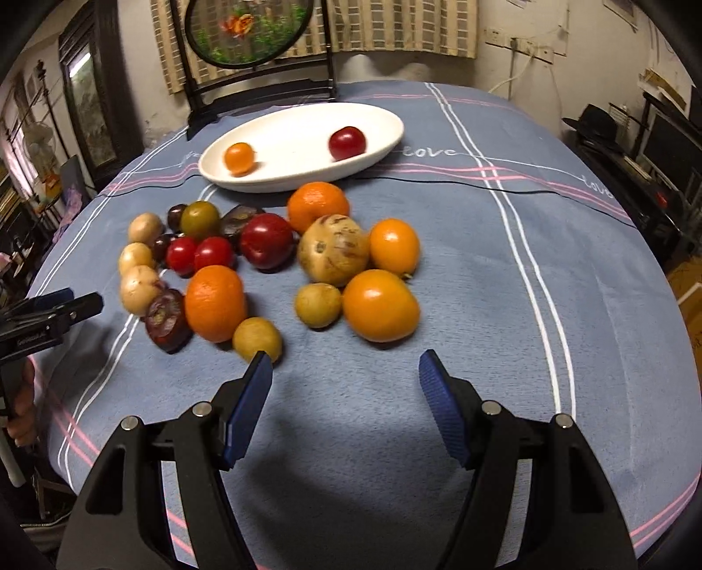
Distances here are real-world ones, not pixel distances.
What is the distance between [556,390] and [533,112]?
132.7 centimetres

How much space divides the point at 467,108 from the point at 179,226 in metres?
0.50

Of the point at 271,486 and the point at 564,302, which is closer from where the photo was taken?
the point at 271,486

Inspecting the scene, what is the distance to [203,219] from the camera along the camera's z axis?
19.6cm

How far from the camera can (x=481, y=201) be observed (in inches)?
8.50

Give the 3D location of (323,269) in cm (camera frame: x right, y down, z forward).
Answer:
(-1.4, -1.0, 15.7)

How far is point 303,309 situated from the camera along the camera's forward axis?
0.14 meters

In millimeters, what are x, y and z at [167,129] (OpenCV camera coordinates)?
(-1063, -929, 1125)

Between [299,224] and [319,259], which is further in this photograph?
[299,224]

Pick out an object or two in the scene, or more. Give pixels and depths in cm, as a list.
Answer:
- yellow fruit [257, 339]: 13.0 cm

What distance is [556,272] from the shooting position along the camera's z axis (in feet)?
0.53

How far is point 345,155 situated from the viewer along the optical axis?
250mm

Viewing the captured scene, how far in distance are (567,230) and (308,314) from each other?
0.784ft

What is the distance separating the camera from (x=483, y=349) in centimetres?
13.7

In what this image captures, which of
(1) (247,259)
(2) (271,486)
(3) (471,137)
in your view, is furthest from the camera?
(3) (471,137)

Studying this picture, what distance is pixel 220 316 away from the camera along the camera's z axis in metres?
0.13

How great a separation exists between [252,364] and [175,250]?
0.467 feet

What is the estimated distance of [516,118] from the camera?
1.197ft
